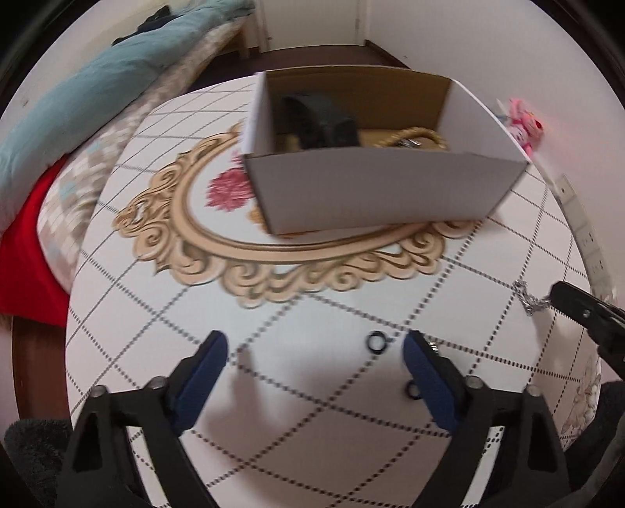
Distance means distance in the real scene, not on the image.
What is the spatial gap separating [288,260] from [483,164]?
0.446ft

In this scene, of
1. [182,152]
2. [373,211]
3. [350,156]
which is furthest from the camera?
[182,152]

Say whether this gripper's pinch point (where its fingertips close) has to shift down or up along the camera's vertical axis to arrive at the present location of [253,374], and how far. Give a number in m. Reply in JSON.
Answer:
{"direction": "down", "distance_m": 0.028}

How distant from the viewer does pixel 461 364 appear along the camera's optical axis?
0.121m

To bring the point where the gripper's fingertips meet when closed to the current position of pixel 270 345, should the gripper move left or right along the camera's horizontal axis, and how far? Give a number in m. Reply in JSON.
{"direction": "left", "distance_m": 0.025}

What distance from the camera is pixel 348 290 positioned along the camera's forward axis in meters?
0.144

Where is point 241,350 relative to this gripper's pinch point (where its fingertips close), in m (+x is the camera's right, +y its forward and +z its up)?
(-0.043, 0.000, -0.016)

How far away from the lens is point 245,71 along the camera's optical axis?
1231 millimetres

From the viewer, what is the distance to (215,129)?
220 millimetres

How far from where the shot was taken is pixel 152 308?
142mm

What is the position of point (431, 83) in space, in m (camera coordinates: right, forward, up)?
(0.106, 0.151, 0.165)

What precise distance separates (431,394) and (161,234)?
0.677ft

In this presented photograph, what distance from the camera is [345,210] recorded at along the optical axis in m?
0.141

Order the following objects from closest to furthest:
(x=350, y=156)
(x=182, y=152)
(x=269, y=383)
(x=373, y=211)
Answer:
(x=350, y=156), (x=269, y=383), (x=373, y=211), (x=182, y=152)

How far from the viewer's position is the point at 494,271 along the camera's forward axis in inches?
5.66

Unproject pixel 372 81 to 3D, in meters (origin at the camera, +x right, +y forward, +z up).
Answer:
(0.050, 0.155, 0.156)

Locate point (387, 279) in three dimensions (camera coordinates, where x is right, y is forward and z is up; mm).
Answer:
(46, 145, -9)

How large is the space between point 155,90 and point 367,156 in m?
0.539

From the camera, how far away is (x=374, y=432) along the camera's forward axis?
0.109 meters

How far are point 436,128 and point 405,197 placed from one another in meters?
0.139

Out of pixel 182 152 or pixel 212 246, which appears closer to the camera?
pixel 212 246

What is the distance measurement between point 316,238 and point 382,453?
0.142 meters

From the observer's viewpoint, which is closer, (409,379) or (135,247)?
(409,379)

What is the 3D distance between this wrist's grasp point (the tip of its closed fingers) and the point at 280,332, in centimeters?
2.0

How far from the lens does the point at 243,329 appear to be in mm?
136

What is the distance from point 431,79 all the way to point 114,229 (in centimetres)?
33.0
